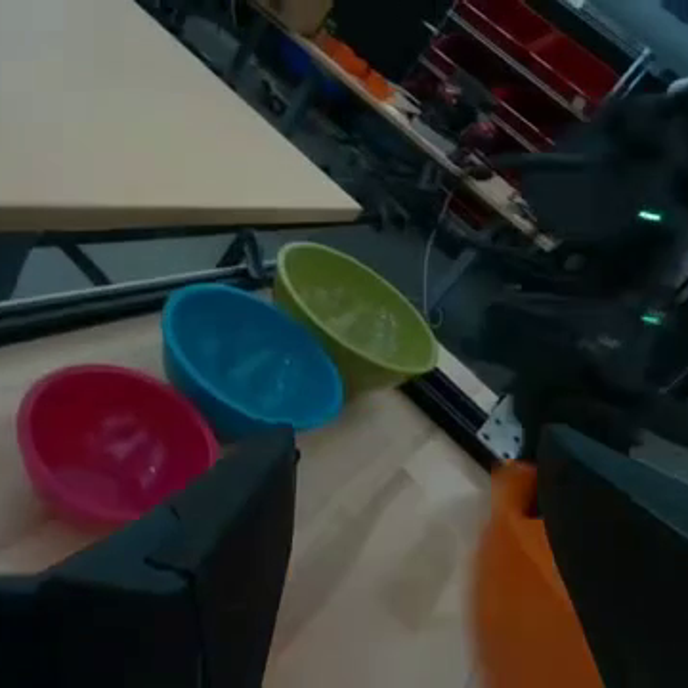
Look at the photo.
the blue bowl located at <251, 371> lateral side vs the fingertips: Left.
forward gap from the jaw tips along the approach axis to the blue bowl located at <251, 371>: 383 mm.
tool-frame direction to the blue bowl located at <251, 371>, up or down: Down.
